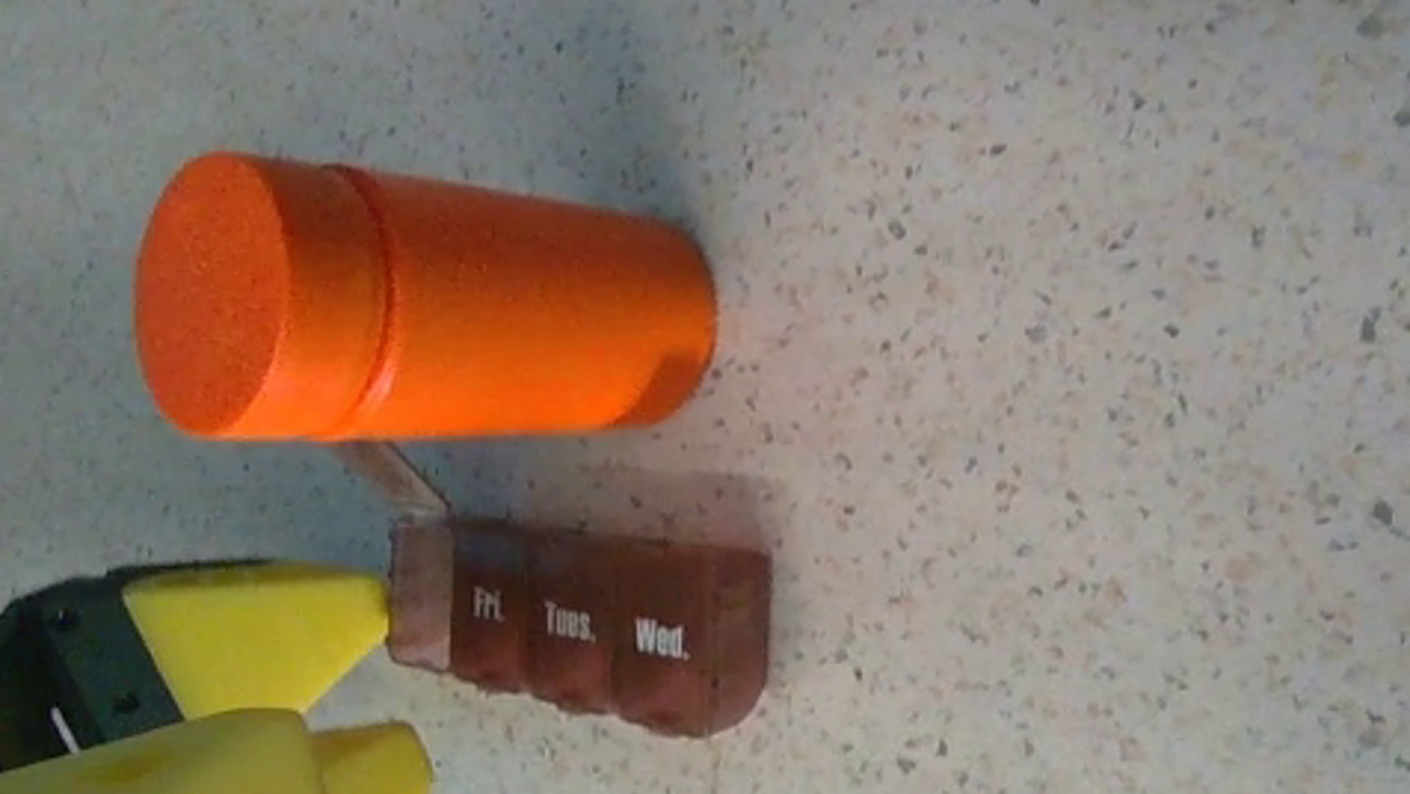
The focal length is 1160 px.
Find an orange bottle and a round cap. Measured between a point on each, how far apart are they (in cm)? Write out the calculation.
Orange bottle: pixel (315, 300), depth ≈ 19.1 cm
Round cap: pixel (262, 262), depth ≈ 19.0 cm
Offset in the image plane ≈ 1.1 cm
Depth offset = 19.1 - 19.0 = 0.1 cm
Distance = sqrt(offset in the image plane^2 + depth offset^2) = sqrt(1.1^2 + 0.1^2) = 1.1 cm
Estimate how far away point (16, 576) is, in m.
0.476
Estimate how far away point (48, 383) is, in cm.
46.9
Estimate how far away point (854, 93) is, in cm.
26.0
